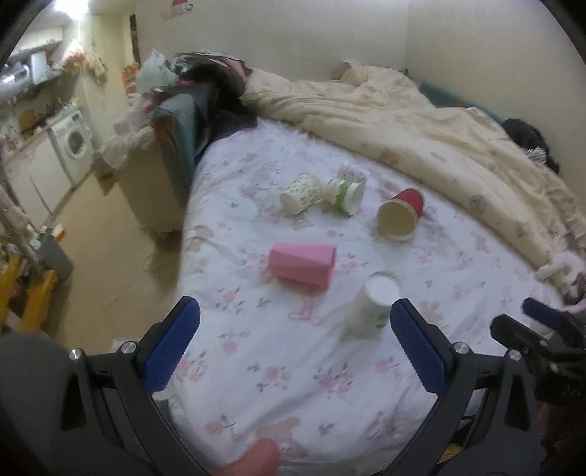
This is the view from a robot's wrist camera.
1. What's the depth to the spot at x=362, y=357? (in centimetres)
That's 26.7 cm.
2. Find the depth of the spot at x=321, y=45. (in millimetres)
1185 mm.
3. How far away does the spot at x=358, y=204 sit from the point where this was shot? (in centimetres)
Looks like 48.0 cm.
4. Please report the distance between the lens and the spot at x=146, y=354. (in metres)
Approximately 0.061 m.
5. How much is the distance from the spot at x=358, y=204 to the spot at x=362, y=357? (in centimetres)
That's roughly 32.0 cm.
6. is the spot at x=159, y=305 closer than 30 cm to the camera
no
